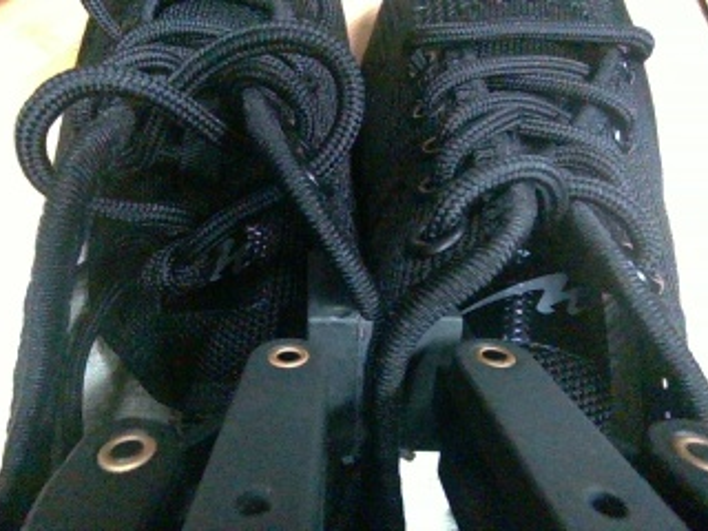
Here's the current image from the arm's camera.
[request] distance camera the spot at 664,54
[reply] 250 mm
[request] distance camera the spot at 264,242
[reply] 96 mm
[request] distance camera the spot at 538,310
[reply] 97 mm
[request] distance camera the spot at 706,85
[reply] 250 mm
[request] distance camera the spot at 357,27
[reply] 222 mm
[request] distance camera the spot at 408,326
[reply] 82 mm
